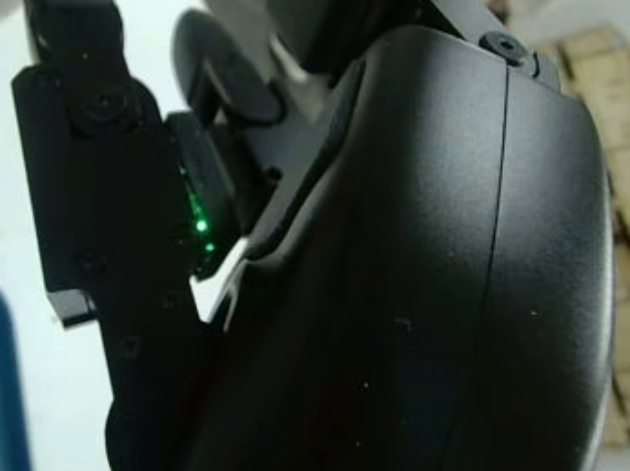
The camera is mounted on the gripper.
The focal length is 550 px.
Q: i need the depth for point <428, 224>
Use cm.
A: around 6.9 cm
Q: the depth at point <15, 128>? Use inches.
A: around 11.1 in
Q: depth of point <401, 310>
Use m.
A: around 0.066 m
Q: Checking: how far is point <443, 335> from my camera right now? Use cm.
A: around 6.6 cm
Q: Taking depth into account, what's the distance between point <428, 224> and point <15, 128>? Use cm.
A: around 28.3 cm
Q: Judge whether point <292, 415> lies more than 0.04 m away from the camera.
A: yes
